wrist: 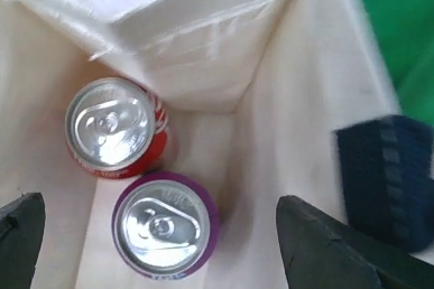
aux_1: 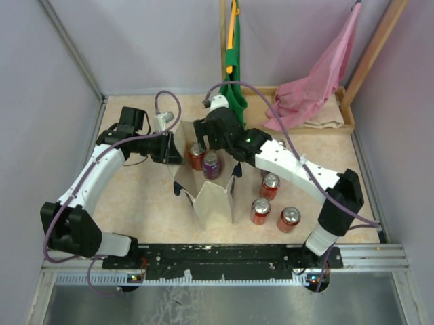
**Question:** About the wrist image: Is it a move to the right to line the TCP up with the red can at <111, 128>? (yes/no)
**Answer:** No.

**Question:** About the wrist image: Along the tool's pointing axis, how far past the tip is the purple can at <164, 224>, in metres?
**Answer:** 0.047 m.

